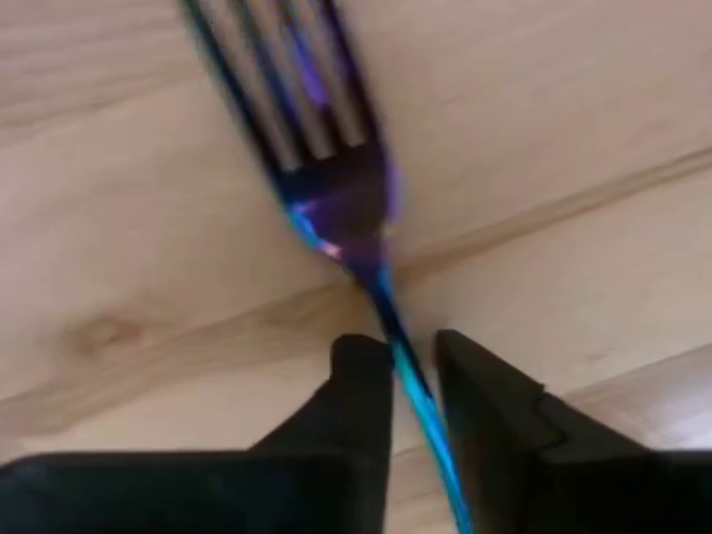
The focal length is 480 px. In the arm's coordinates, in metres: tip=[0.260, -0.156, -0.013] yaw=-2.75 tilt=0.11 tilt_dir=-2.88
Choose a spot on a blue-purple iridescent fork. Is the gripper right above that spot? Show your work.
Blue-purple iridescent fork: pixel (335, 163)
Going straight down, the gripper lands at: (410, 347)
Error right in the picture ≈ -0.016 m
Error up in the picture ≈ 0.045 m
Picture right, in the arm's axes = (cos(yaw), sin(yaw)) = (cos(-2.75), sin(-2.75)) = (-0.924, -0.382)
Picture up, in the arm's axes = (-sin(yaw), cos(yaw)) = (0.382, -0.924)
Move = error right × picture right + error up × picture up = -0.016 × (-0.924, -0.382) + 0.045 × (0.382, -0.924) = (0.032, -0.035) m
New position = tip + move = (0.260, -0.156) + (0.032, -0.035) = (0.292, -0.191) m
Distance to move = √(0.032² + (-0.035)²) = 0.047 m
Lined up (within 0.02 m)? 0.047 ≥ 0.02, so no
